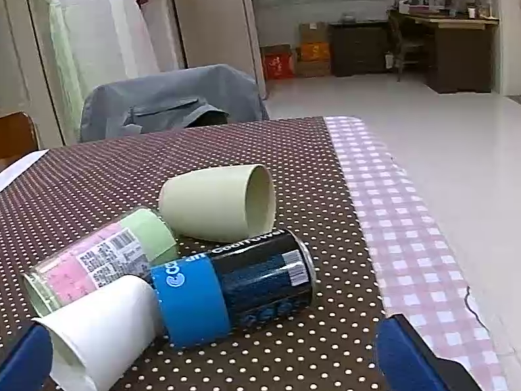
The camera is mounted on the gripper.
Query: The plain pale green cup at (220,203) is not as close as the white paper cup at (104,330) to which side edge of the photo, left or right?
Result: left
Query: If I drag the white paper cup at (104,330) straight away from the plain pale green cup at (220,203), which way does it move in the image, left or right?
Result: left
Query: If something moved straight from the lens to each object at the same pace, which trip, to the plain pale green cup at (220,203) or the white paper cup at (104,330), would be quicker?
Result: the white paper cup
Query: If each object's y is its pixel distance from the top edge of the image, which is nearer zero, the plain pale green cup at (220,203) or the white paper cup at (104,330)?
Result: the plain pale green cup
